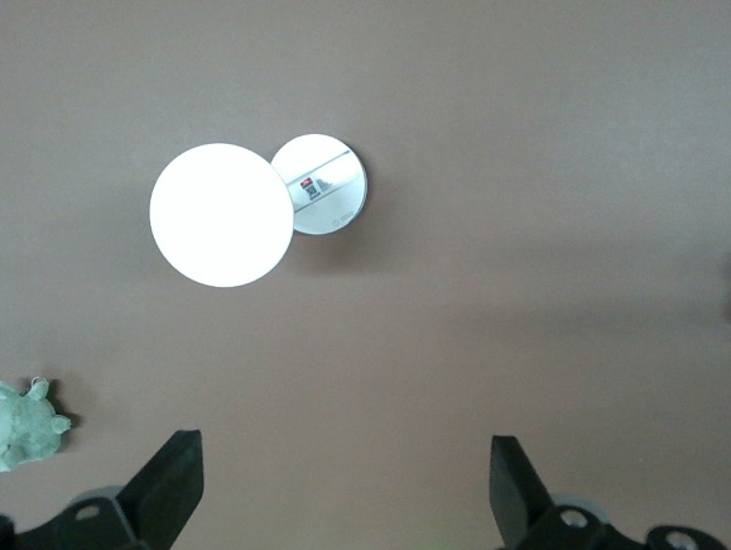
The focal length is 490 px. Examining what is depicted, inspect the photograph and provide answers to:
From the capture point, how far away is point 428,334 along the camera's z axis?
0.637m

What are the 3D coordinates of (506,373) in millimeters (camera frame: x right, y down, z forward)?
(186, 129, 637)

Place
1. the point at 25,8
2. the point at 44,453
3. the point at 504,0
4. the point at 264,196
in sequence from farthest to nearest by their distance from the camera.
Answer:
the point at 44,453, the point at 25,8, the point at 504,0, the point at 264,196

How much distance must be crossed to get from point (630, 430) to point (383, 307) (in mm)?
369

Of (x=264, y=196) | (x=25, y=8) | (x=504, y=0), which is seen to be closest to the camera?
(x=264, y=196)

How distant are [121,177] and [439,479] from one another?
584 millimetres

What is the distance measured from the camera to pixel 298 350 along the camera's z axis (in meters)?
0.656

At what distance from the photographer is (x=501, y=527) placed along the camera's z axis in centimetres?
13.5

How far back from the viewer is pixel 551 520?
0.104 metres

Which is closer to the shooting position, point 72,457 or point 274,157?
point 274,157

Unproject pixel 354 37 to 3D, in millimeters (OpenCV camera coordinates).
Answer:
(-13, -284, 584)

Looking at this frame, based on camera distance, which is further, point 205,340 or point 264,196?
point 205,340

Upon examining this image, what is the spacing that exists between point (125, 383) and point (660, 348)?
2.361ft

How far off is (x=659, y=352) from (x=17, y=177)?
865 mm

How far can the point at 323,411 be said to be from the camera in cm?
66.7

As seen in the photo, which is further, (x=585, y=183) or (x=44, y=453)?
(x=44, y=453)

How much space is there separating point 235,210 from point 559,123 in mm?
405

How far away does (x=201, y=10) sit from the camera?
593mm

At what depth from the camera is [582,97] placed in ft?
1.887

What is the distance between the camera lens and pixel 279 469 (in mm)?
686

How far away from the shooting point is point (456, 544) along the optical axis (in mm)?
684

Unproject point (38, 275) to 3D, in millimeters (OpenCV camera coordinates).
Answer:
(-441, 0, 666)

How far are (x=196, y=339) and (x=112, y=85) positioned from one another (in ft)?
1.111
